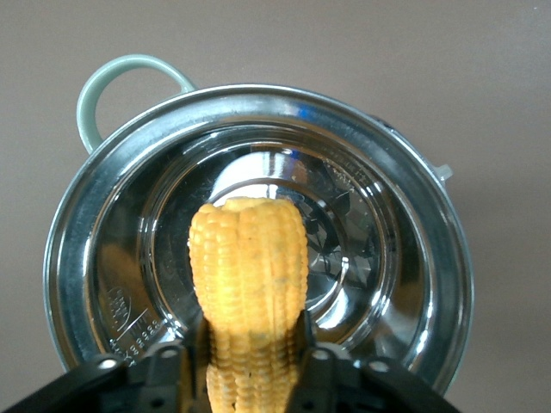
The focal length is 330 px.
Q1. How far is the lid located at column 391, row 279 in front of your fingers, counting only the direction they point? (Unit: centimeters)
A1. 4.3

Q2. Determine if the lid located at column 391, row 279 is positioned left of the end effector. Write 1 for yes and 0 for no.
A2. 0

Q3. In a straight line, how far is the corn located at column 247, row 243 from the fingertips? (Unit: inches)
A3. 2.2

